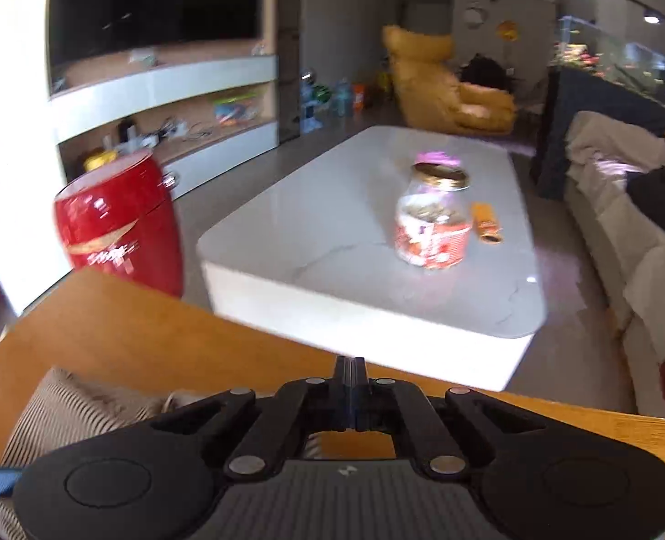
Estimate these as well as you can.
Along the optical axis, point (456, 15) is offset behind point (470, 126) by 1769 mm.
The distance from the camera to point (609, 452) is 47 mm.
From the lens, point (477, 173) is about 938 mm away.
In terms of distance to the camera, between point (160, 331) and point (588, 77) the larger belongs to point (588, 77).
In the real scene, point (609, 452) and point (325, 288) are separated by 460 mm, point to point.
Point (325, 288) is at a depth of 502 mm.
From point (588, 77) to point (477, 173) it is 1479 mm.
The direct distance between point (456, 15) and point (470, 126) works out to 3418 mm.
